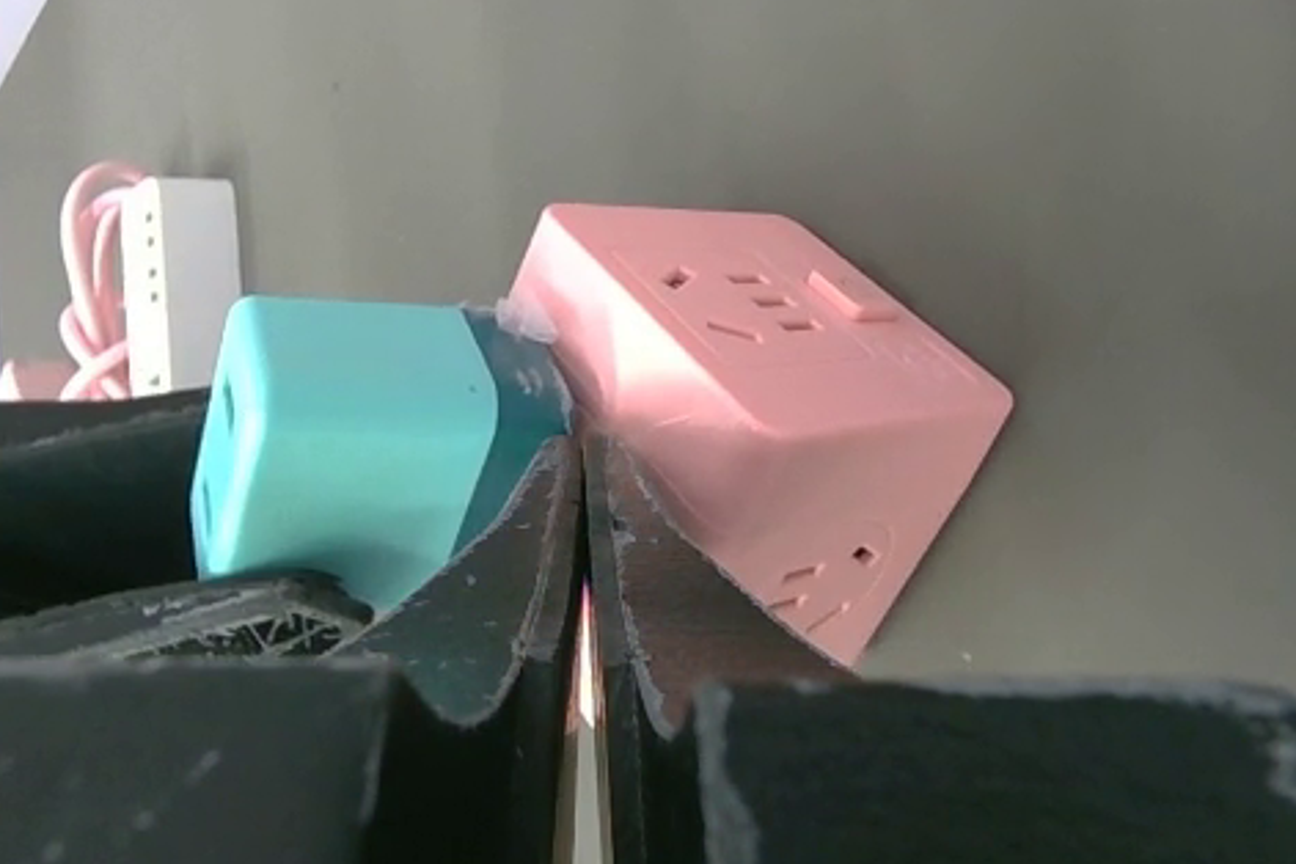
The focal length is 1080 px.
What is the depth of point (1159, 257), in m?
0.15
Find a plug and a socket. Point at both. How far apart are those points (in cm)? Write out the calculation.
Plug: at (331, 438), depth ~ 13.6 cm
Socket: at (785, 386), depth ~ 14.7 cm
Difference in the image plane ~ 5.9 cm
Depth difference = 14.7 - 13.6 = 1.1 cm
Distance = sqrt(difference in the image plane**2 + depth difference**2) = sqrt(5.9**2 + 1.1**2) = 6.0 cm
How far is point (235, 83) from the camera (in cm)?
42.8
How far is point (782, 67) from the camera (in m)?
0.21
